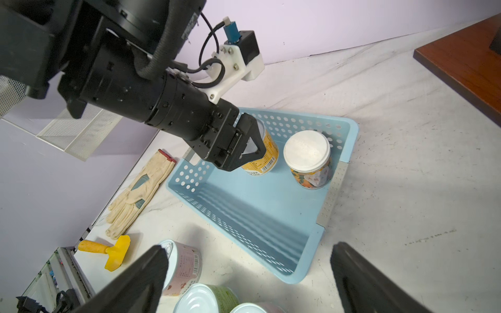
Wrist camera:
Please say if the blue basket located at (349,135) is on the left or right of the tool. Right
How far ahead, along the approach direction, is the white-topped can located at (307,151) from the gripper fingers? A rough figure will do. 17 cm
Which way, and how far, should the hand shift sideways to be centered on the white-topped can located at (307,151)? A rough figure will do. Right by 9 cm
